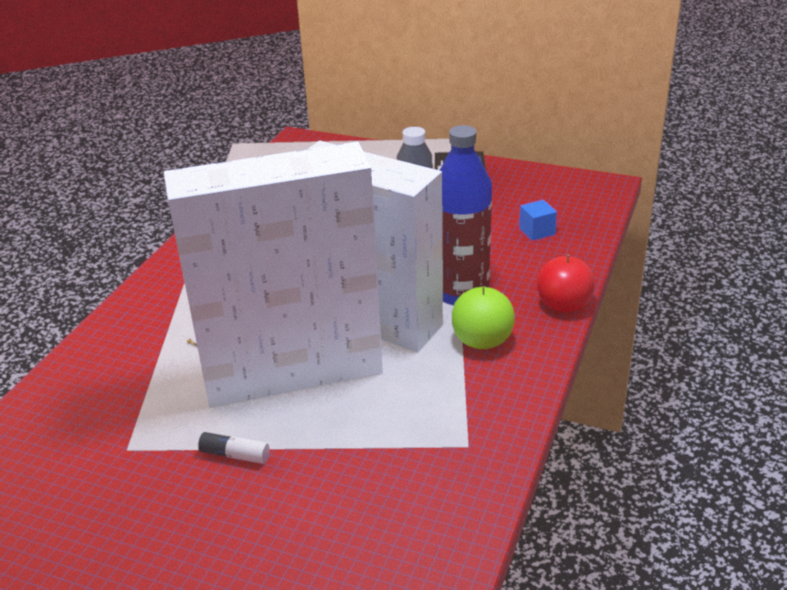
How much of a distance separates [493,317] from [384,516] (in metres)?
0.27

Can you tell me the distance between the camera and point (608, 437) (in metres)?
1.85

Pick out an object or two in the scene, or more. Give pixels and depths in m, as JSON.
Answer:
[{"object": "bottle", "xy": [465, 217], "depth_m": 1.104}, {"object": "battery", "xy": [234, 447], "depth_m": 0.967}]

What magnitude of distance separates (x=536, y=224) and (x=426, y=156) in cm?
17.5

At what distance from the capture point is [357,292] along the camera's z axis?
1.01 metres

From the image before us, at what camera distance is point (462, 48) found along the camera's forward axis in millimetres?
1528

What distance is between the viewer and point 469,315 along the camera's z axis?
1.07m

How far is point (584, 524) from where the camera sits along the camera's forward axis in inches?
65.97

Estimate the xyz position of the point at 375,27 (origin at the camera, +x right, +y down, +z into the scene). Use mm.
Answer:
(-30, -434, 1563)

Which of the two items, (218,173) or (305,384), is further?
(305,384)

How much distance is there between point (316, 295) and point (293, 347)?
6.8 centimetres

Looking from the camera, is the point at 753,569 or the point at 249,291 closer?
the point at 249,291

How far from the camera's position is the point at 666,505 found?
1705 millimetres

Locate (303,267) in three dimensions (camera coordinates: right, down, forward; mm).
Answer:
(-91, -28, 974)

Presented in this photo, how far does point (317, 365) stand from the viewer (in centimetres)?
105.0

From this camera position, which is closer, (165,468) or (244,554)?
(244,554)

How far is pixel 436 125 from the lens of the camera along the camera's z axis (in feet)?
5.33

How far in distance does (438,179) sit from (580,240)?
33.7 centimetres
